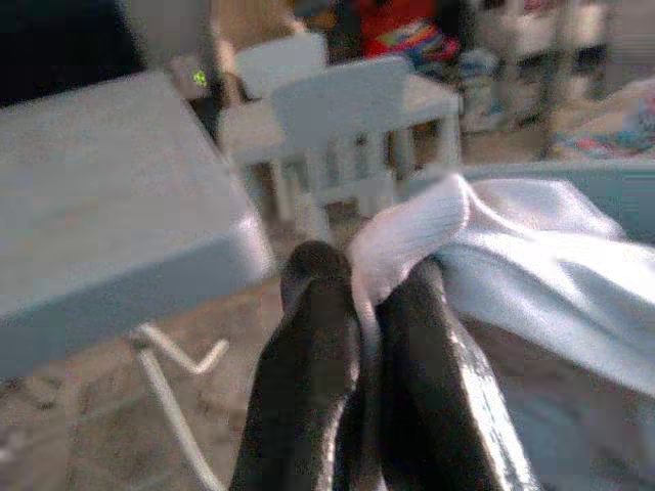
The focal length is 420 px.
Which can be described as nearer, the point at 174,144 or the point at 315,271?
the point at 315,271

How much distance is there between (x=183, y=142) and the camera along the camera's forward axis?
43.3 cm

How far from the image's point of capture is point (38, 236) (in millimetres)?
295

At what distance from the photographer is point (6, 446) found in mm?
965

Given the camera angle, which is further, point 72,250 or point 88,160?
point 88,160

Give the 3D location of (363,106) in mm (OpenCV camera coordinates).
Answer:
(79, -354, 1031)

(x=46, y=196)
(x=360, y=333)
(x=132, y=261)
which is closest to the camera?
(x=360, y=333)

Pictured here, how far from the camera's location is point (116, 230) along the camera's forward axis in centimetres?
28.2

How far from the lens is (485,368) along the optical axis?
0.063 metres

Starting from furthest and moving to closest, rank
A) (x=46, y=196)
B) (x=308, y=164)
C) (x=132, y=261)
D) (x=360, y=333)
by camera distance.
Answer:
(x=308, y=164)
(x=46, y=196)
(x=132, y=261)
(x=360, y=333)

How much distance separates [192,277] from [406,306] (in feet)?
0.679

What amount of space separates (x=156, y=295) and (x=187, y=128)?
0.299 metres

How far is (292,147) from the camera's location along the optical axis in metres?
1.062

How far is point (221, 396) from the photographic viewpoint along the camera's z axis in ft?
3.305

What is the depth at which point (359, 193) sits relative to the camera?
3.999 ft

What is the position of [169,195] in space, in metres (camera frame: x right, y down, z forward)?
(-0.124, -0.040, 0.314)

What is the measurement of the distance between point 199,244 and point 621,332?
0.216 m

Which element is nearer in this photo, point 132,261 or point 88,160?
point 132,261

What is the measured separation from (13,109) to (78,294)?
78.6cm

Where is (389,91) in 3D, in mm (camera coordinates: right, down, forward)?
(141, -389, 1022)

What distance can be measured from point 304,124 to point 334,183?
21.6 centimetres

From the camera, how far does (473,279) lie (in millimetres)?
83

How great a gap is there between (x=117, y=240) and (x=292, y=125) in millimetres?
801
